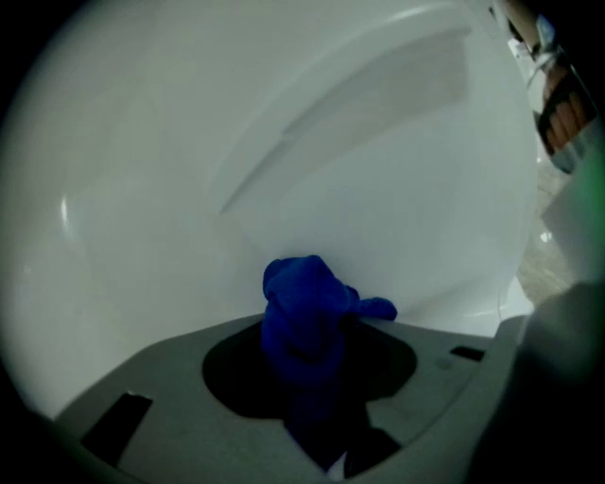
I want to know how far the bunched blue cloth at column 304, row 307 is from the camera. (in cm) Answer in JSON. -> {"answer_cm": 8.6}
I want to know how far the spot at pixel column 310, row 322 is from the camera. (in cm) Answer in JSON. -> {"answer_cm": 8.4}
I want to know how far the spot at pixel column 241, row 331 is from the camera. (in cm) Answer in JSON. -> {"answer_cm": 7.8}
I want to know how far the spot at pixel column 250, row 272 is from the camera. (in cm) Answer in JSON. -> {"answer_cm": 11.0}
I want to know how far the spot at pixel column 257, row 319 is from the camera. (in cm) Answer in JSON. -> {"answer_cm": 9.4}
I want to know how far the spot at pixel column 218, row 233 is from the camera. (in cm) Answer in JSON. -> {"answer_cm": 10.7}
